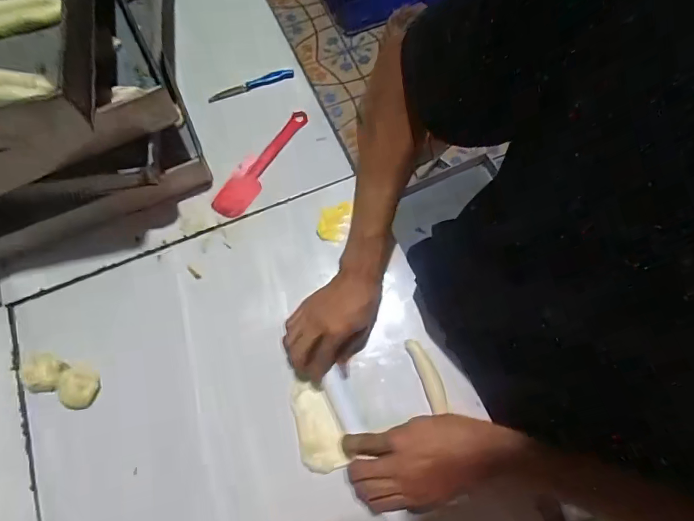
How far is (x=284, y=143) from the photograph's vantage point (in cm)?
59.6

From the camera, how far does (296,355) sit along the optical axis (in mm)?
447

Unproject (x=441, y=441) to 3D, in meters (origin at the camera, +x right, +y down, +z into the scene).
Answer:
(0.091, 0.174, 0.396)

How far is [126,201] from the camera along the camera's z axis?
0.543 metres

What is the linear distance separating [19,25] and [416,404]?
2.011 ft

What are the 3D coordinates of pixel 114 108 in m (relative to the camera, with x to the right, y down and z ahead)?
(-0.244, -0.159, 0.429)

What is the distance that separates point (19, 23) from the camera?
0.446m

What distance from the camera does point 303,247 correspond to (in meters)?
0.553

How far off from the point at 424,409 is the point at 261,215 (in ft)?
1.068

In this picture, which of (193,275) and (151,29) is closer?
(193,275)

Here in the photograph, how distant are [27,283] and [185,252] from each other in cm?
20.6

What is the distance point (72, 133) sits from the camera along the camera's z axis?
416mm

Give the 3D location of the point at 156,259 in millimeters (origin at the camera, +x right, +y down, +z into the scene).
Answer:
(-255, -2, 546)

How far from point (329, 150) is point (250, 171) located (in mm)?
119

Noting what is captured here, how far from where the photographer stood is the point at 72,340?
1.627 ft

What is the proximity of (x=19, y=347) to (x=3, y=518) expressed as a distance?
184 millimetres

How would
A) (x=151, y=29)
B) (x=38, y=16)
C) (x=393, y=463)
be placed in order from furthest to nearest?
(x=151, y=29) → (x=38, y=16) → (x=393, y=463)

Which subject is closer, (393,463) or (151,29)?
(393,463)

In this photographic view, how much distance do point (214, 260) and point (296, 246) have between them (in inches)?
4.32

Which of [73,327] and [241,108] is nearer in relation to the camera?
[73,327]

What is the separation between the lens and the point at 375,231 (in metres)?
0.457

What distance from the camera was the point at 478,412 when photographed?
0.470 metres

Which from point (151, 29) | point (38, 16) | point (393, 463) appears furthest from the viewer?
point (151, 29)
